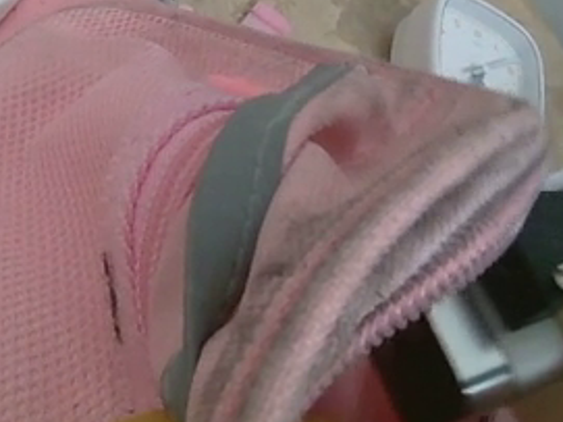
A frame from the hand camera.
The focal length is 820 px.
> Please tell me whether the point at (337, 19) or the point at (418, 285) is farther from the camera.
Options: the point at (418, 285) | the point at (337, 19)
the point at (337, 19)
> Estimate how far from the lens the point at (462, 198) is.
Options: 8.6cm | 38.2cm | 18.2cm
8.6cm
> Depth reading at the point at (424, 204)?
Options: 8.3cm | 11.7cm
8.3cm
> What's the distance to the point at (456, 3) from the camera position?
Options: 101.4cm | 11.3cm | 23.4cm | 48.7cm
48.7cm
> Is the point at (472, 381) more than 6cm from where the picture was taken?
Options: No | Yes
Yes
